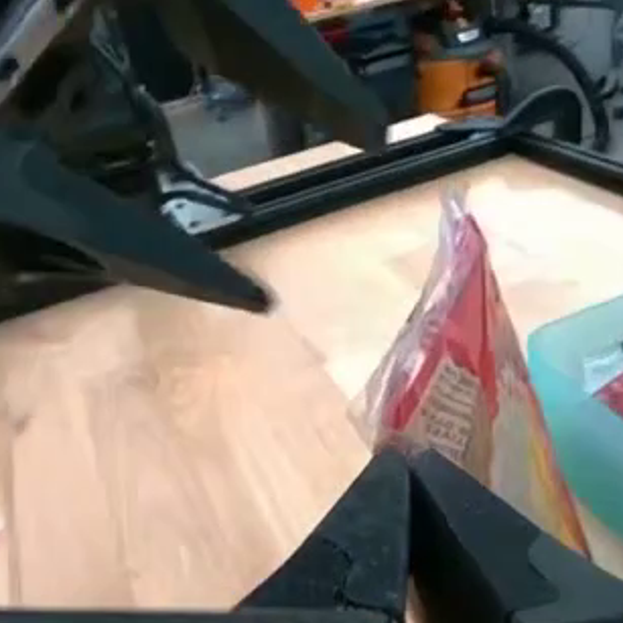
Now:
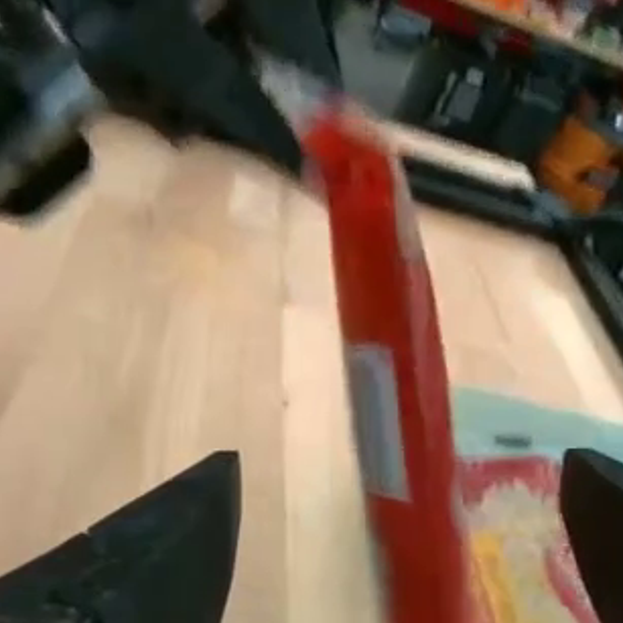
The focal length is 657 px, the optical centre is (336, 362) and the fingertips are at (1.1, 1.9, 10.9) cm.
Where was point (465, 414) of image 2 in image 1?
[576, 346]
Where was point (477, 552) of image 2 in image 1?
out of view
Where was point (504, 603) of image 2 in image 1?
out of view
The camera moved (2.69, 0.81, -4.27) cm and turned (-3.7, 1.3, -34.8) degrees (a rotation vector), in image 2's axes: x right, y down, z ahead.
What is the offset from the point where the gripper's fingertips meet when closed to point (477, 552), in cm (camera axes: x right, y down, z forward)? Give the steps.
In image 1: out of view, so can't triangulate
Depth by eye ~ 29.1 cm
Right of the camera = (x - centre x) * depth / focal length = (477 - 336) * 29.1 / 657 = 6.2 cm
Down from the camera = (y - centre y) * depth / focal length = (552 - 362) * 29.1 / 657 = 8.4 cm
From the fingertips = (right, down, depth) - fingertips = (6.2, 8.4, 29.1) - (1.1, 1.9, 10.9) = (5.1, 6.5, 18.2) cm
Would closing now pinch that exact spot? no
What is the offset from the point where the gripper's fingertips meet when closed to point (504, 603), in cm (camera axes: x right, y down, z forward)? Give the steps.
In image 1: out of view, so can't triangulate
Depth by eye ~ 27.3 cm
Right of the camera = (x - centre x) * depth / focal length = (504 - 336) * 27.3 / 657 = 7.0 cm
Down from the camera = (y - centre y) * depth / focal length = (603 - 362) * 27.3 / 657 = 10.0 cm
From the fingertips = (right, down, depth) - fingertips = (7.0, 10.0, 27.3) - (1.1, 1.9, 10.9) = (5.9, 8.1, 16.4) cm
Would closing now pinch that exact spot? no
